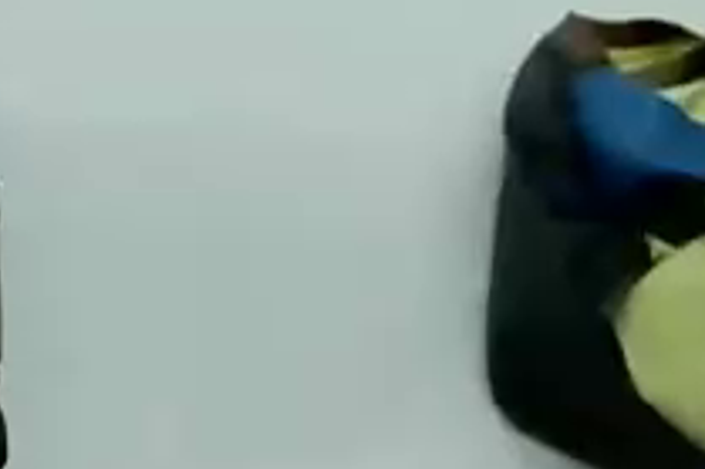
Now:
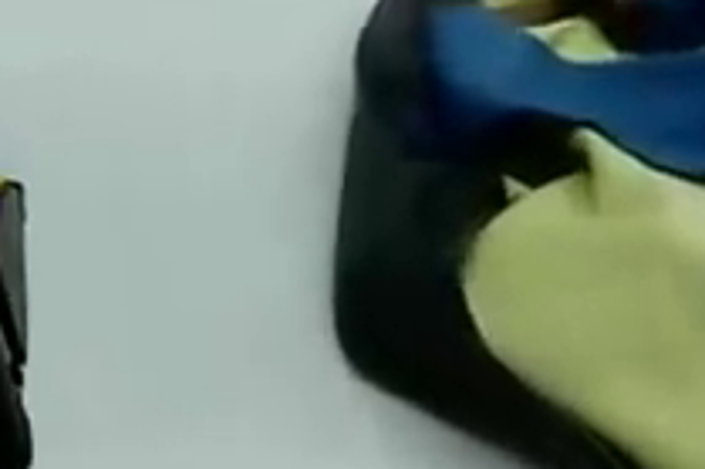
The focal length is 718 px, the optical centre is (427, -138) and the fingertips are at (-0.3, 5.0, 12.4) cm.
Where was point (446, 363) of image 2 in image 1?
[604, 415]
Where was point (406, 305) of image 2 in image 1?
[564, 362]
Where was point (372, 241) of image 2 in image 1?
[526, 300]
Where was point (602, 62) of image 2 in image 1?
out of view
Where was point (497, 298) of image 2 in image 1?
[651, 353]
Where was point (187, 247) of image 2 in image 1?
[338, 307]
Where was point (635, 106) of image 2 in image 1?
out of view
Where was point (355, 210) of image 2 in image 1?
[507, 270]
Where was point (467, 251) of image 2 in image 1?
[621, 309]
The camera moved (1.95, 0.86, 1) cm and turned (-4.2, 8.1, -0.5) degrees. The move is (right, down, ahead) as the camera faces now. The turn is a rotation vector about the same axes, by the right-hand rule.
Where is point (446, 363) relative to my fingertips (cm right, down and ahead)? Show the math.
Same point in image 1: (604, 415)
Lens distortion: too large to triangulate
Estimated depth: about 16.5 cm
Right of the camera: about 0.5 cm
Down from the camera: about 14.0 cm
From the fingertips = (right, down, depth) - fingertips = (0.5, 14.0, 16.5) - (-0.3, 5.0, 12.4) = (0.8, 9.0, 4.1) cm
Is that point where the fingertips would close? no
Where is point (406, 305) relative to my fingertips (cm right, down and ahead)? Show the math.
Same point in image 1: (564, 362)
Lens distortion: too large to triangulate
Estimated depth: about 17.7 cm
Right of the camera: about -0.6 cm
Down from the camera: about 12.7 cm
From the fingertips = (right, down, depth) - fingertips = (-0.6, 12.7, 17.7) - (-0.3, 5.0, 12.4) = (-0.3, 7.7, 5.3) cm
Is that point where the fingertips would close? no
